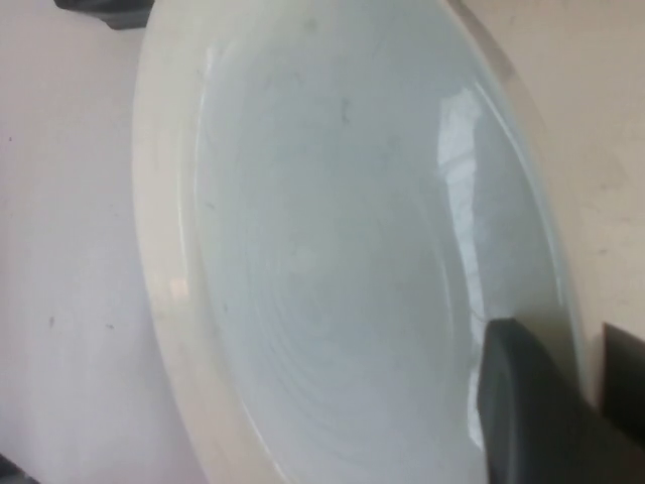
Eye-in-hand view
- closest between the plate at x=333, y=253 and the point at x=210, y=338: The plate at x=333, y=253
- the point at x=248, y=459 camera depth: 23 centimetres
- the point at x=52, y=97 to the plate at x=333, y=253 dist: 38 centimetres
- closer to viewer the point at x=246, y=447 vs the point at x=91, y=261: The point at x=246, y=447
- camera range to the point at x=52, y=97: 48 centimetres
